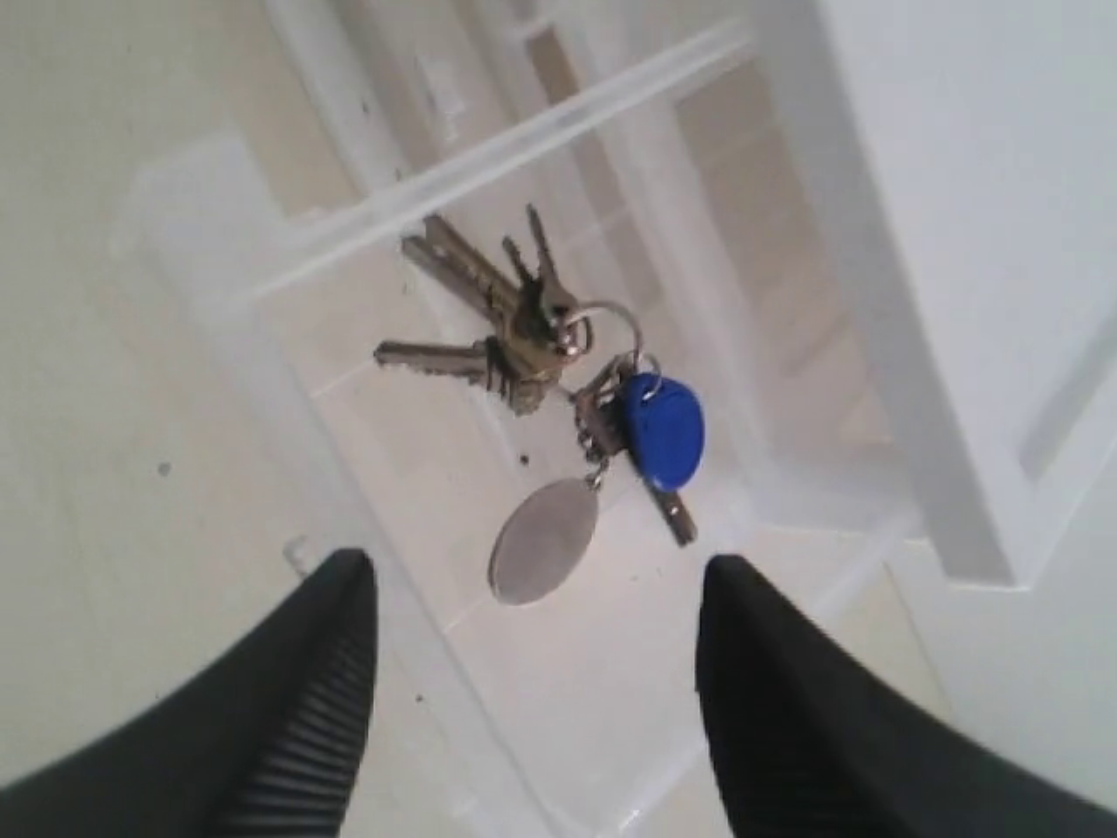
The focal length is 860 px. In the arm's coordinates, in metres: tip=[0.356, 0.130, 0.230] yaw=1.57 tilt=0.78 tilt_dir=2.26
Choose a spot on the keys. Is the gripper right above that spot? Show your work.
Keys: at (507, 330)
Going straight down, the gripper lands at: (137, 520)
Offset right in the picture: about 0.049 m
Offset up in the picture: about 0.055 m
Picture right, in the arm's axes = (cos(yaw), sin(yaw)) = (cos(1.57), sin(1.57)) = (0.001, 1.000)
Picture up, in the arm's axes = (-sin(yaw), cos(yaw)) = (-1.000, 0.001)
Move = offset right * picture right + offset up * picture up = 0.049 * (0.001, 1.000) + 0.055 * (-1.000, 0.001) = (-0.055, 0.049) m
Goal = tip + move = (0.356, 0.130) + (-0.055, 0.049) = (0.301, 0.179) m
Distance to move = sqrt((-0.055)^2 + 0.049^2) = 0.074 m
Lined up (within 0.02 m)? 0.074 >= 0.02, so no
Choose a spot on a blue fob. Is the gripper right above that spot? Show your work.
Blue fob: at (664, 432)
Going straight down, the gripper lands at: (137, 520)
Offset right in the picture: about 0.100 m
Offset up in the picture: about 0.031 m
Picture right, in the arm's axes = (cos(yaw), sin(yaw)) = (cos(1.57), sin(1.57)) = (0.001, 1.000)
Picture up, in the arm's axes = (-sin(yaw), cos(yaw)) = (-1.000, 0.001)
Move = offset right * picture right + offset up * picture up = 0.100 * (0.001, 1.000) + 0.031 * (-1.000, 0.001) = (-0.031, 0.100) m
Goal = tip + move = (0.356, 0.130) + (-0.031, 0.100) = (0.325, 0.230) m
Distance to move = sqrt((-0.031)^2 + 0.100^2) = 0.105 m
Lined up (within 0.02 m)? 0.105 >= 0.02, so no
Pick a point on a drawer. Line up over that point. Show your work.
Drawer: at (578, 681)
Going straight down, the gripper lands at: (137, 520)
Offset right in the picture: about 0.200 m
Offset up in the picture: about -0.080 m
Picture right, in the arm's axes = (cos(yaw), sin(yaw)) = (cos(1.57), sin(1.57)) = (0.001, 1.000)
Picture up, in the arm's axes = (-sin(yaw), cos(yaw)) = (-1.000, 0.001)
Move = offset right * picture right + offset up * picture up = 0.200 * (0.001, 1.000) + (-0.080) * (-1.000, 0.001) = (0.080, 0.200) m
Goal = tip + move = (0.356, 0.130) + (0.080, 0.200) = (0.436, 0.330) m
Distance to move = sqrt(0.080^2 + 0.200^2) = 0.215 m
Lined up already (within 0.02 m)? 0.215 >= 0.02, so no
